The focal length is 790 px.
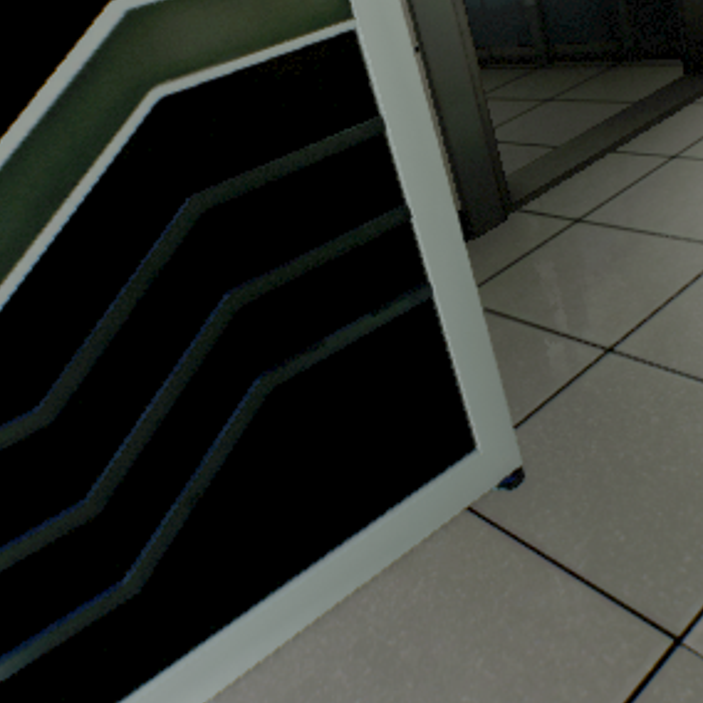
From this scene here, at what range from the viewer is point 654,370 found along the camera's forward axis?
1.59m

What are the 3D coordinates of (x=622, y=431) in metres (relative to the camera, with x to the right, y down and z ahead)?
(0.50, 0.14, 1.48)

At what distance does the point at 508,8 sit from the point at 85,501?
12.6ft

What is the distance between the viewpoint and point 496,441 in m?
1.42

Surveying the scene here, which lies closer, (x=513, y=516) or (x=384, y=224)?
(x=384, y=224)

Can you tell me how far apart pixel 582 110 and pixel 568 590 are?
246 centimetres

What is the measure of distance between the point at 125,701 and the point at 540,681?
1.86 ft

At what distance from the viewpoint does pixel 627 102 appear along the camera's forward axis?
121 inches

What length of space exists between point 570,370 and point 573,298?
30cm

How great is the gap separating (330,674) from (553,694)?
326mm

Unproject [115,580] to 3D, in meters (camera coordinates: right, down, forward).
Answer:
(-0.31, 0.29, 1.17)

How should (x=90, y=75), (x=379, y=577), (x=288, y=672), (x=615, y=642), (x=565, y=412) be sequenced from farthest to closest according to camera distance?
(x=565, y=412) > (x=379, y=577) > (x=288, y=672) > (x=615, y=642) > (x=90, y=75)

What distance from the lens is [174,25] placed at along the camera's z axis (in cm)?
94

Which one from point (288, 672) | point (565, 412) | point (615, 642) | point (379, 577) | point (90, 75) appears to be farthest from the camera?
point (565, 412)

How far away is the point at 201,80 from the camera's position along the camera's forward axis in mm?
982

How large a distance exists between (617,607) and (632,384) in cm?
52

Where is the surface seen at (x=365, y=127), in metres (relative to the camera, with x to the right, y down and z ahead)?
(0.02, -0.33, 1.11)

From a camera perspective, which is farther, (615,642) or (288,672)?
(288,672)

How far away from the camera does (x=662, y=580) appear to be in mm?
1199

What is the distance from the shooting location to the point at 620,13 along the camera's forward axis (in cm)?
350

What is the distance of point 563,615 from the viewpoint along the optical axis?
1210 millimetres

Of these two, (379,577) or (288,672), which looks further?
(379,577)

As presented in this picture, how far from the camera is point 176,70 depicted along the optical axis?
963mm
